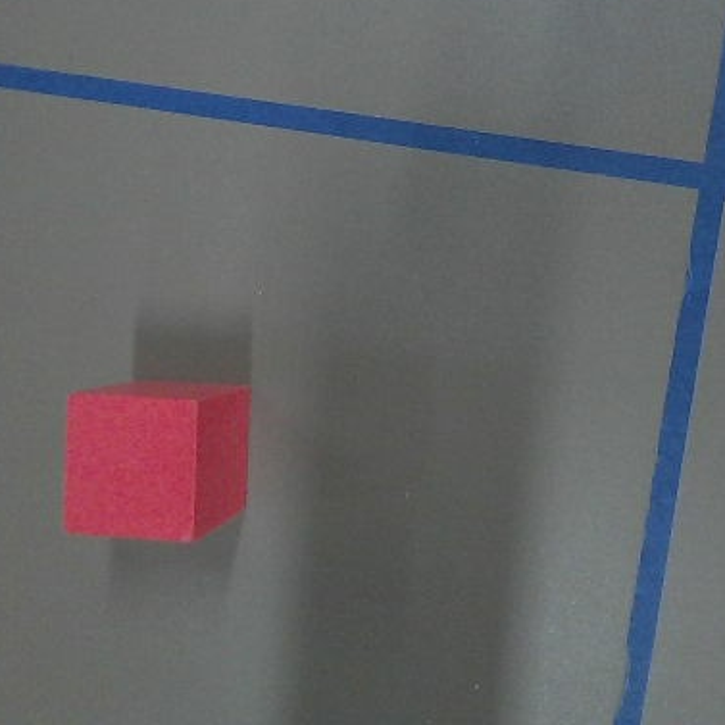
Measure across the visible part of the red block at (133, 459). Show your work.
Actual span ≈ 6.7 cm
Endpoints: (66, 457), (246, 464)
Span in the image = √((246 - 66)² + (464 - 457)²) = 180 px
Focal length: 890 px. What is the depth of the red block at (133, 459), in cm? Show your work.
Depth = focal length · actual span / span in the image = 890 · 6.7 / 180 = 33.1 cm
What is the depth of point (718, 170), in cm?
34.1
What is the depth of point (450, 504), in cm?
35.1
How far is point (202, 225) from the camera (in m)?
0.366
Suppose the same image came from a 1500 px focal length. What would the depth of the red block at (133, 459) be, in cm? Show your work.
Depth = focal length · actual span / span in the image = 1500 · 6.7 / 180 = 55.8 cm
